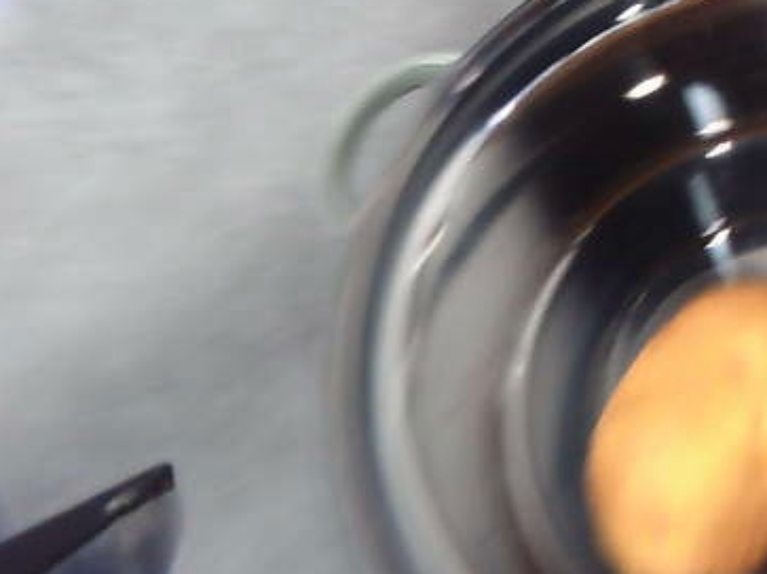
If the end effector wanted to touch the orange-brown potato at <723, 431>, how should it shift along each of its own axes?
Right 54 mm, down 48 mm, forward 104 mm
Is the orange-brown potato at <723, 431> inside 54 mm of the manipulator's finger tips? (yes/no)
No
